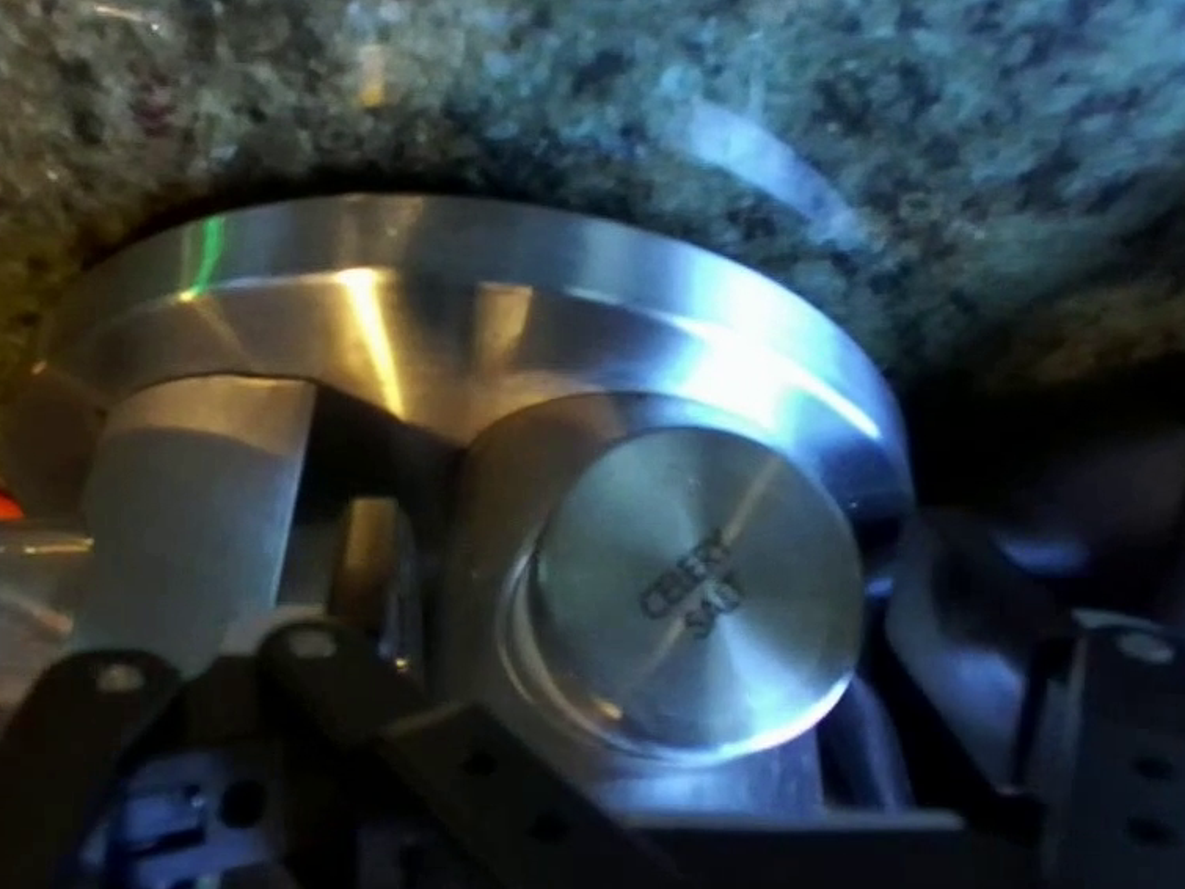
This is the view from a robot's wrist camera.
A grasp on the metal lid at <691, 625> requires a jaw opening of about 4.6 centimetres.
